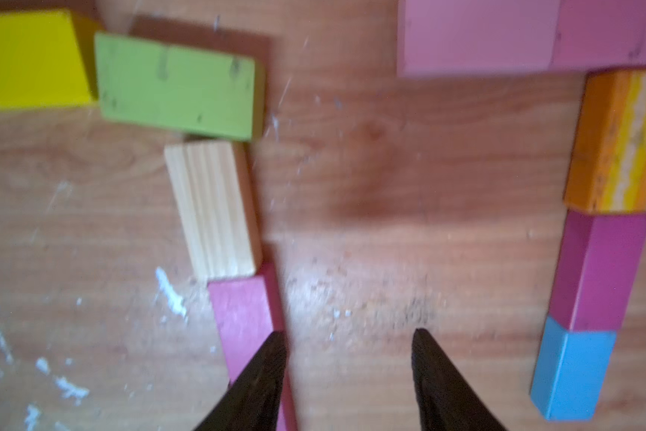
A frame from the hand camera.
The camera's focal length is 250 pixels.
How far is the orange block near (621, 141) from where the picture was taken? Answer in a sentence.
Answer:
Its depth is about 10.9 cm.
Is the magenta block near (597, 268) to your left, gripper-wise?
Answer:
No.
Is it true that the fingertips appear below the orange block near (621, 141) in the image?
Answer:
Yes.
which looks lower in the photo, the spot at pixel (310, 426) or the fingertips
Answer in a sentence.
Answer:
The spot at pixel (310, 426) is lower in the photo.
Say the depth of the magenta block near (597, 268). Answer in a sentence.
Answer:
Its depth is about 12.3 cm.
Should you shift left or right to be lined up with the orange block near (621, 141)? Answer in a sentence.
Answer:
I'm going with right.
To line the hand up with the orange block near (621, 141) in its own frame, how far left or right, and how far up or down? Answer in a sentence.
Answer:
You'd move 11.6 cm right and 6.1 cm up.
